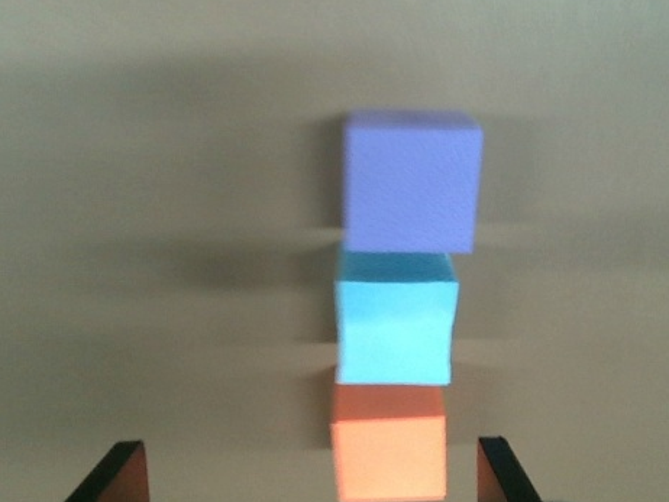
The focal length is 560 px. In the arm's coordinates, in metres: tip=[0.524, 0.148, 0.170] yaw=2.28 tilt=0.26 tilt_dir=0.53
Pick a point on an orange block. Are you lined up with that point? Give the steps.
Orange block: pixel (385, 428)
Going straight down, the gripper lands at: (334, 290)
Gap right in the picture ≈ 0.026 m
Gap up in the picture ≈ -0.094 m
Picture right, in the arm's axes = (cos(yaw), sin(yaw)) = (cos(2.28), sin(2.28)) = (-0.651, 0.759)
Picture up, in the arm's axes = (-sin(yaw), cos(yaw)) = (-0.759, -0.651)
Move = gap right × picture right + gap up × picture up = 0.026 × (-0.651, 0.759) + (-0.094) × (-0.759, -0.651) = (0.054, 0.081) m
Goal = tip + move = (0.524, 0.148) + (0.054, 0.081) = (0.578, 0.229) m
Distance to move = √(0.054² + 0.081²) = 0.097 m
Lined up (within 0.02 m)? 0.097 ≥ 0.02, so no
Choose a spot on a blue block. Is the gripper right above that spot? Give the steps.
Blue block: pixel (396, 298)
Going straight down, the gripper lands at: (334, 290)
Gap right in the picture ≈ 0.029 m
Gap up in the picture ≈ -0.003 m
Picture right, in the arm's axes = (cos(yaw), sin(yaw)) = (cos(2.28), sin(2.28)) = (-0.651, 0.759)
Picture up, in the arm's axes = (-sin(yaw), cos(yaw)) = (-0.759, -0.651)
Move = gap right × picture right + gap up × picture up = 0.029 × (-0.651, 0.759) + (-0.003) × (-0.759, -0.651) = (-0.017, 0.024) m
Goal = tip + move = (0.524, 0.148) + (-0.017, 0.024) = (0.507, 0.172) m
Distance to move = √((-0.017)² + 0.024²) = 0.029 m
Lined up (within 0.02 m)? 0.029 ≥ 0.02, so no
